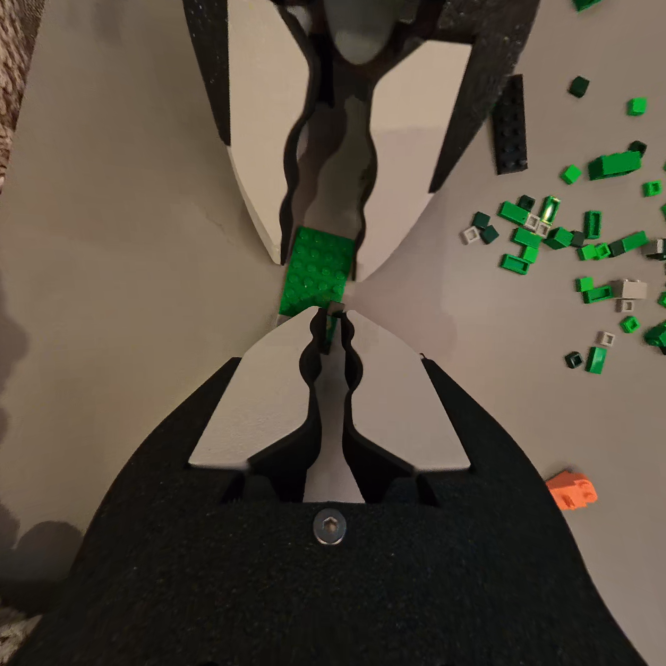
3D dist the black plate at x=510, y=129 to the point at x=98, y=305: 24 centimeters
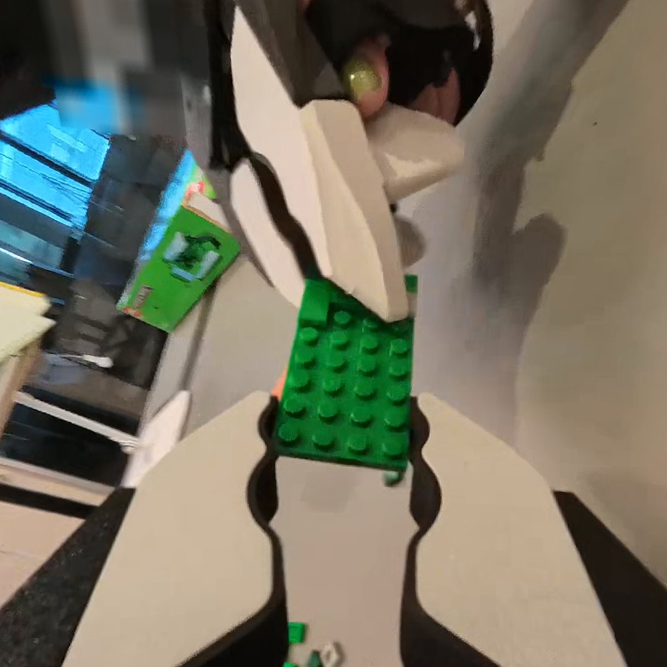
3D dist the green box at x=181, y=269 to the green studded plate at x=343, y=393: 54 centimeters
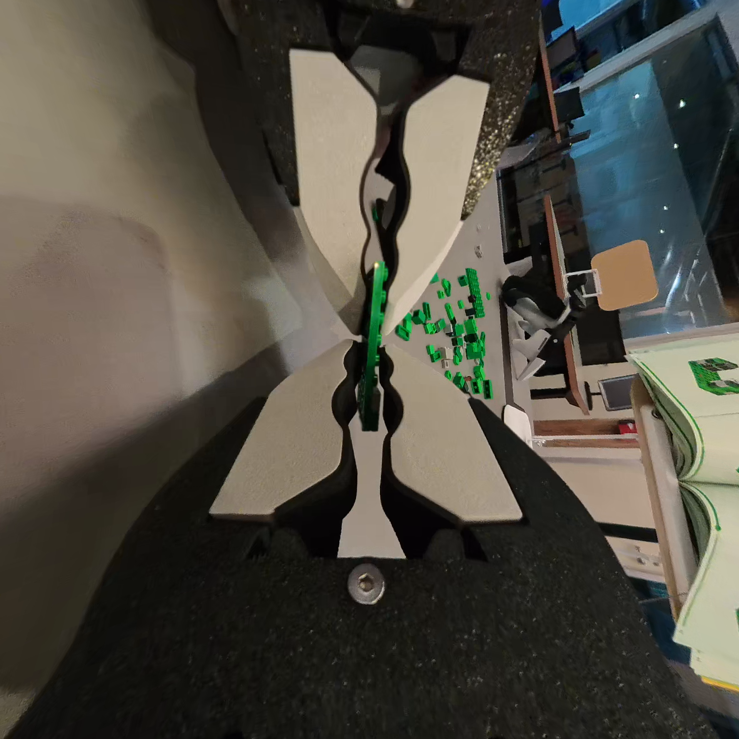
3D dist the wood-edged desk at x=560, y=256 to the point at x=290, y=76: 212 centimeters
